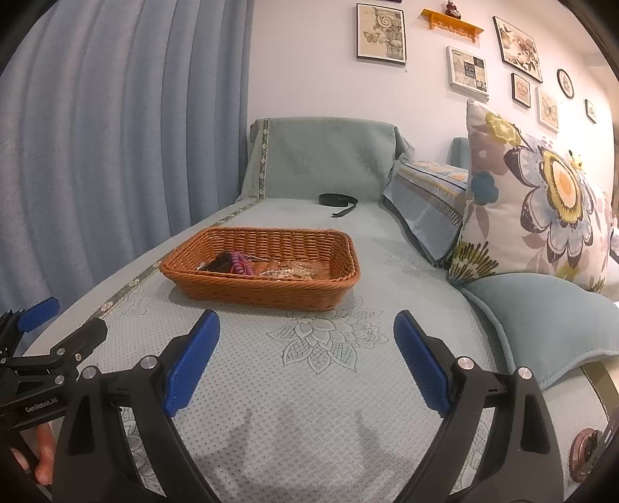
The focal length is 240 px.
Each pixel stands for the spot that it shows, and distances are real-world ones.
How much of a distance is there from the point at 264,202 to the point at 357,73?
0.961m

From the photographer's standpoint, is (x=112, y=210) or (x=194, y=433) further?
(x=112, y=210)

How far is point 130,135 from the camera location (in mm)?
509

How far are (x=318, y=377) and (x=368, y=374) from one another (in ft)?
0.180

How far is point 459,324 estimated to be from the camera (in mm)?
309

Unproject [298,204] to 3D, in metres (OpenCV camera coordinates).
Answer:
(-0.041, -0.206, 1.045)

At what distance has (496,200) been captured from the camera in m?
0.326

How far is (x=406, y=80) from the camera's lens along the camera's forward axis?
1.068 metres

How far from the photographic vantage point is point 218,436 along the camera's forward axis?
0.501ft

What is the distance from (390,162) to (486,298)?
0.974 m

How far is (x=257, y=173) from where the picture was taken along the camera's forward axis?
1208 millimetres

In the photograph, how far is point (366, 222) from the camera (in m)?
0.797

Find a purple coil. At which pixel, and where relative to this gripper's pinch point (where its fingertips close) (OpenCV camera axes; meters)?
(242, 263), offset (-0.102, -0.018, 0.229)

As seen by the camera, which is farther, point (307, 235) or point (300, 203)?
point (300, 203)

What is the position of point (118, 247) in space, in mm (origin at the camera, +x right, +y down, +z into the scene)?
(-525, -11, 509)

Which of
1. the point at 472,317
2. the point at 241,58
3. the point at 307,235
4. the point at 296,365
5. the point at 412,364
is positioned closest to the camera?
the point at 412,364

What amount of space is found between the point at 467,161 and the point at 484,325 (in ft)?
3.931

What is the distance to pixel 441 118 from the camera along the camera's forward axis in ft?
3.691
